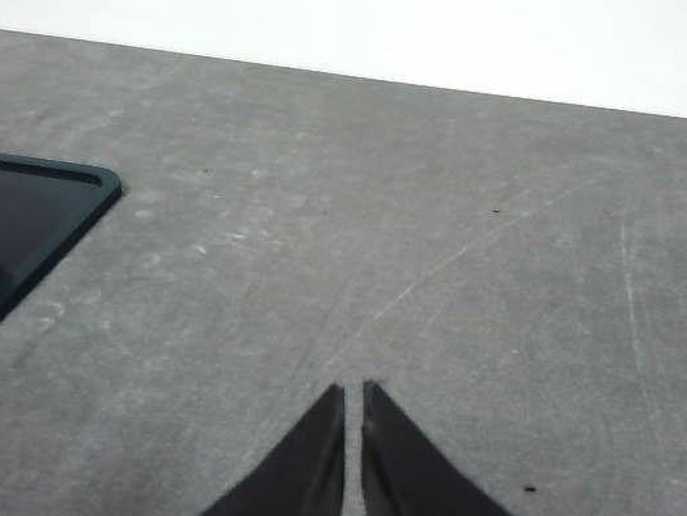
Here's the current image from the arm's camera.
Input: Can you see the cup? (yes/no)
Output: No
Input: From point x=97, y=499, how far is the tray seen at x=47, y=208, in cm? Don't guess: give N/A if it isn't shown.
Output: Roughly 22.6 centimetres
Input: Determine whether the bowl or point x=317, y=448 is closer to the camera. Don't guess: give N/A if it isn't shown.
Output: N/A
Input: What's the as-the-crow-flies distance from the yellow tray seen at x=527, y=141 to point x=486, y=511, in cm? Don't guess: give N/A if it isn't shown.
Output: N/A
